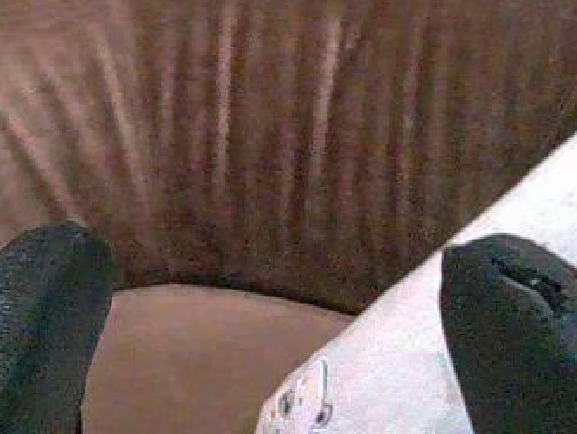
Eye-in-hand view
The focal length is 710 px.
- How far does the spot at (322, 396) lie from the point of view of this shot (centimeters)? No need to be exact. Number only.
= 41
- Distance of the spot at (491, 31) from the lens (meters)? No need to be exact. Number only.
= 0.57
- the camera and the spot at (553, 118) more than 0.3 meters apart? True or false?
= true
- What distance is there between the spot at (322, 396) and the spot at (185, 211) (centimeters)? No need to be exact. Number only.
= 31
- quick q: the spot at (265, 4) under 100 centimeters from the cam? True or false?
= true
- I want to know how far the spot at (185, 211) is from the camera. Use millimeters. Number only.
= 673
